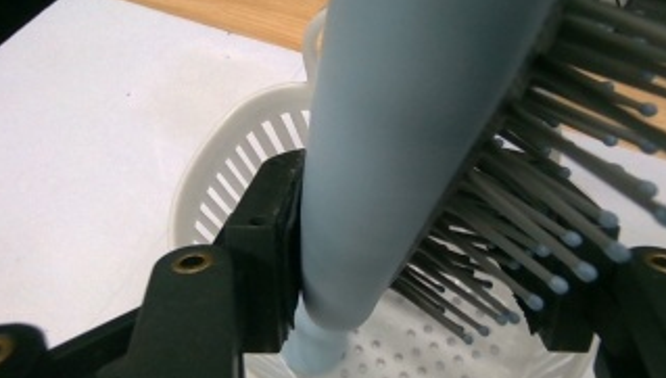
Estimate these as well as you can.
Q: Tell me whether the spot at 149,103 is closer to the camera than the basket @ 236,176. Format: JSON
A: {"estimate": false}
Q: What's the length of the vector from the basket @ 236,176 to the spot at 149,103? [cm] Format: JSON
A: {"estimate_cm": 18.0}
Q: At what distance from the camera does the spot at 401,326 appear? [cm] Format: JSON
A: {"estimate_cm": 20.7}
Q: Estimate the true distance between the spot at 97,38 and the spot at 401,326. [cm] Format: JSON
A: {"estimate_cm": 34.5}
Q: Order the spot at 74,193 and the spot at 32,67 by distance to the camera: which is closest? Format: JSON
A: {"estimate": "spot at 74,193"}
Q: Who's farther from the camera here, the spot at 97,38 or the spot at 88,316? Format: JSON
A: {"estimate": "spot at 97,38"}
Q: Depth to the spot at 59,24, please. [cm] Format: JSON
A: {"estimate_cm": 40.7}
